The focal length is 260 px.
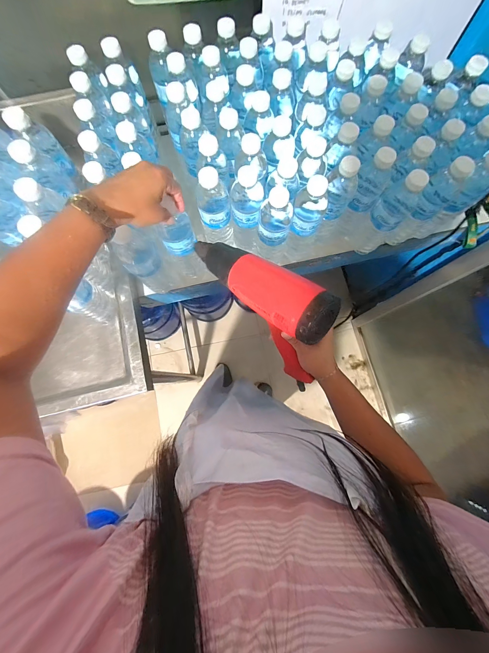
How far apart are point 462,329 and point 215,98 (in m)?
1.683

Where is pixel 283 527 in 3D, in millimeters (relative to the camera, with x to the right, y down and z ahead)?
(29, 149, 194)

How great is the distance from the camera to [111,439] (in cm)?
147.6

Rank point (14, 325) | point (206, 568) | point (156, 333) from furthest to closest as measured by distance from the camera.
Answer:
point (156, 333), point (14, 325), point (206, 568)

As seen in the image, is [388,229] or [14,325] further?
[388,229]

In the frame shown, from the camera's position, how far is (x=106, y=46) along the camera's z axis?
0.468 meters

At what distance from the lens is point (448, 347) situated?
1470 mm

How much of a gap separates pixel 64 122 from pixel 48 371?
1.783 ft

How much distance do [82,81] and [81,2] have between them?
18.0cm

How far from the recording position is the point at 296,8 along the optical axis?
0.478 m

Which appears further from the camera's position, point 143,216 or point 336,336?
point 336,336

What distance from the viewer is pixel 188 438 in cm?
26.9

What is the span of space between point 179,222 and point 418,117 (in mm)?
438

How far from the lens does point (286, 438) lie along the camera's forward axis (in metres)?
0.289

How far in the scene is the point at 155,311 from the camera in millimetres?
1079

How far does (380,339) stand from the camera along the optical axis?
56.97 inches

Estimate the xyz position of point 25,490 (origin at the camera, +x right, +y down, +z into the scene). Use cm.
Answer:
(-13.8, 10.3, 16.4)

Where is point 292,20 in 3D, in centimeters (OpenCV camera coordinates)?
(9.1, -57.6, 49.1)

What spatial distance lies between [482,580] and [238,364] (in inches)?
49.03

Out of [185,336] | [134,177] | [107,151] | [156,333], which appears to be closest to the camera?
[134,177]

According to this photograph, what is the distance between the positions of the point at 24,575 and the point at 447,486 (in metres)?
1.886

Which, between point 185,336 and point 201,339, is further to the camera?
point 201,339

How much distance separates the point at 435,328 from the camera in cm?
147.5
